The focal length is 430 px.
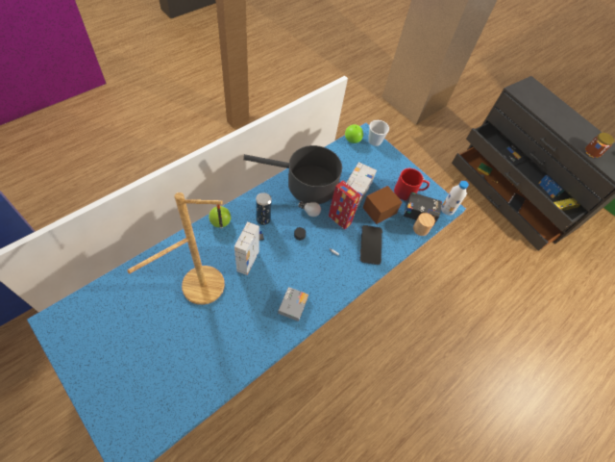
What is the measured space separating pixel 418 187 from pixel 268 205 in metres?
0.583

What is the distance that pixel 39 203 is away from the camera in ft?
8.027

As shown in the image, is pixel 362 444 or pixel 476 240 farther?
pixel 476 240

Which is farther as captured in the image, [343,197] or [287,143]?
[287,143]

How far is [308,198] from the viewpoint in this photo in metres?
1.594

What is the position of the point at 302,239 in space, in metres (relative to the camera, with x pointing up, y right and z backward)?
(-0.029, -0.019, -1.531)

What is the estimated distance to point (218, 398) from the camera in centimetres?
123.3

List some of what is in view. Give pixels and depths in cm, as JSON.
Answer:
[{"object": "cylinder", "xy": [424, 224], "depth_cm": 154.5}, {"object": "can", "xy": [263, 208], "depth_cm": 146.0}, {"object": "cup", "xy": [378, 129], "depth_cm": 181.7}, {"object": "bulb", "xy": [310, 208], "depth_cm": 155.7}]

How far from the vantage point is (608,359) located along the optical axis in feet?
7.462

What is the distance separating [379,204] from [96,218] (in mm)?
982

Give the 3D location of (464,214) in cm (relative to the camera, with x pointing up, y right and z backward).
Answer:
(10.7, 99.6, -269.5)

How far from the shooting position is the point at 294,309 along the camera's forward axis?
1369mm

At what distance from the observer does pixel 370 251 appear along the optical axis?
1531 millimetres

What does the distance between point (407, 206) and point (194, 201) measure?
2.867 ft

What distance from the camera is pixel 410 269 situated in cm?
244.7

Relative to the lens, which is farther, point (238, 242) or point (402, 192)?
point (402, 192)

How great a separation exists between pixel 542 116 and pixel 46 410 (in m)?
2.903

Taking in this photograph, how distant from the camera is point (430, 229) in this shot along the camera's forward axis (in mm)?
1573
